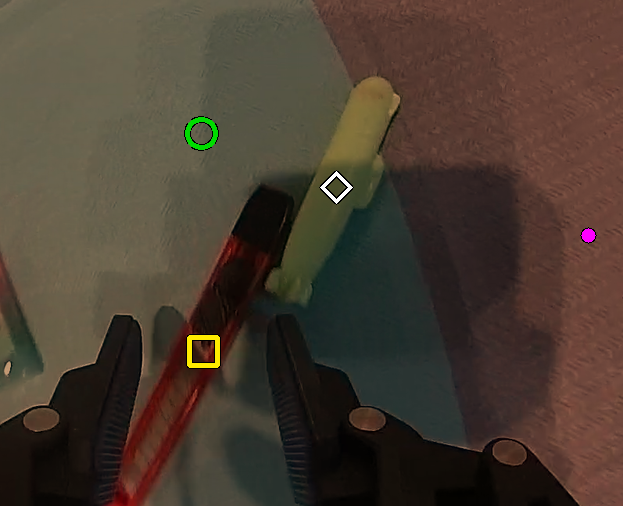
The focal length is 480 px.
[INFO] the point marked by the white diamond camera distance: 12.9 cm.
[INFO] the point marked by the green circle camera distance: 14.6 cm.
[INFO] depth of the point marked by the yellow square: 13.3 cm.
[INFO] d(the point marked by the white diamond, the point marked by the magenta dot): 7.9 cm.
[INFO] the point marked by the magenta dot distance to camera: 12.9 cm.
